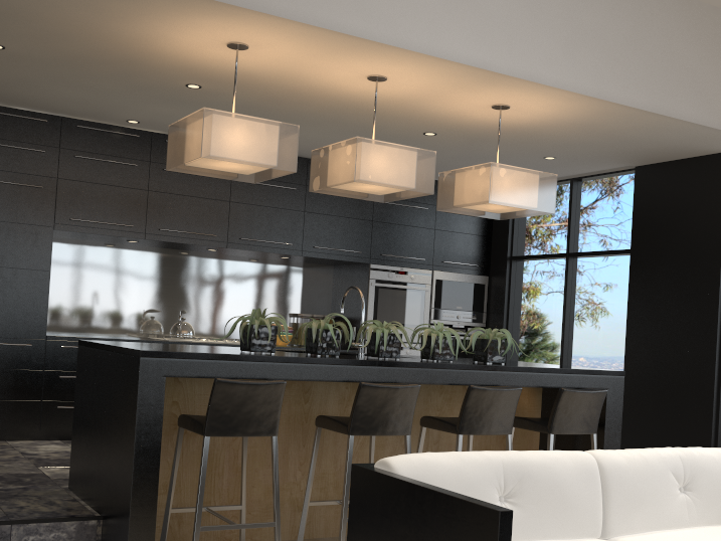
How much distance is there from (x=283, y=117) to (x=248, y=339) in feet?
8.02

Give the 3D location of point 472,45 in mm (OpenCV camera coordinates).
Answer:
(624, -1255, 5043)

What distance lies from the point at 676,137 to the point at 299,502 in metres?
3.73

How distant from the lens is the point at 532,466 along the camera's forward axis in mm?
3278

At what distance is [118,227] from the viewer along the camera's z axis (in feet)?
23.2

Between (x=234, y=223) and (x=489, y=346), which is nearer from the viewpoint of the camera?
(x=489, y=346)

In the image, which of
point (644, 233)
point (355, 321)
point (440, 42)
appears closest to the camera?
point (440, 42)

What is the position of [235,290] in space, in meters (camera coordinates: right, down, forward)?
(-1.17, 0.19, 8.33)

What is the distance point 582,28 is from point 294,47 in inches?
71.8

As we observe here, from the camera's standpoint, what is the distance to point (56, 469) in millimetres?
5557

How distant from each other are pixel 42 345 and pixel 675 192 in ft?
16.7

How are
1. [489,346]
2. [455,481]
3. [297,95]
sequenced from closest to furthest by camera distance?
[455,481], [489,346], [297,95]

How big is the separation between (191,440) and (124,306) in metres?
3.34

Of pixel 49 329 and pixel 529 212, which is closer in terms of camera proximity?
pixel 529 212

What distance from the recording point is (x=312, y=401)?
510cm

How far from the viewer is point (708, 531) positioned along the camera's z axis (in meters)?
3.56

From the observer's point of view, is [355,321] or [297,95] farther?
[355,321]

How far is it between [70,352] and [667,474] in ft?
15.7

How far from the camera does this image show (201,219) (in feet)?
24.4

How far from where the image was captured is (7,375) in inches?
260

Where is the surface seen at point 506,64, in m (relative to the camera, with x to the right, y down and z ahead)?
(0.84, -1.18, 5.17)

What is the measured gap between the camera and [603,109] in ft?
19.0

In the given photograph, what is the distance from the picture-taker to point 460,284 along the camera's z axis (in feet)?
29.0
